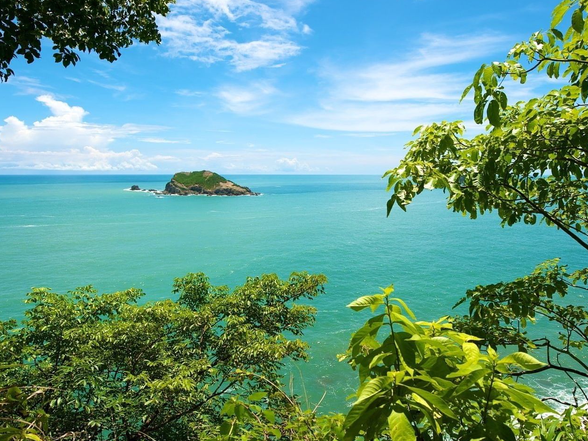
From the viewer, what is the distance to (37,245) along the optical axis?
5324 cm

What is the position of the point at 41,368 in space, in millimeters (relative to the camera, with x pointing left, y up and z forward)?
(5790, -3393, 9189)

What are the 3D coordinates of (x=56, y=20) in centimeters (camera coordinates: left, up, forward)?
(276, 236, 428)

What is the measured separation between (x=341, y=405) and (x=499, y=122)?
15.0m

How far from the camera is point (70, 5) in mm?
3913

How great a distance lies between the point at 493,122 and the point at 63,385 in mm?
9642

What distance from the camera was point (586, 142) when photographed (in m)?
2.64

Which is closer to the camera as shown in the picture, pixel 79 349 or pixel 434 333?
pixel 434 333

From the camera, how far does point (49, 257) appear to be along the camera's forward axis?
150ft

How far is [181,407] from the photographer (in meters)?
9.20

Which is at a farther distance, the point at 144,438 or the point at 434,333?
the point at 144,438

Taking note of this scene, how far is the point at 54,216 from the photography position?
85131mm

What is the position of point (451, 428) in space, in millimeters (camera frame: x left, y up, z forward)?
(-630, -814, 1429)

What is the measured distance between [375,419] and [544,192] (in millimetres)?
3489

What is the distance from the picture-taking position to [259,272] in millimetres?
36175

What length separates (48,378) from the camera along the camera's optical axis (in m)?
8.74

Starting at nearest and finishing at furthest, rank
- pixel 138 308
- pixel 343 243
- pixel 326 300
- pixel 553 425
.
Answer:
pixel 553 425 → pixel 138 308 → pixel 326 300 → pixel 343 243

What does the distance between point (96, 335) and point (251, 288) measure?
155 inches

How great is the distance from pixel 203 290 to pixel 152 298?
17663 mm

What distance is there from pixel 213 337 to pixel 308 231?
4952 centimetres

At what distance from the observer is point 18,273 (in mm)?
38528

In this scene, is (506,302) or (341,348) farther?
(341,348)

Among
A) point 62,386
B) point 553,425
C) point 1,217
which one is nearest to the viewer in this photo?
point 553,425
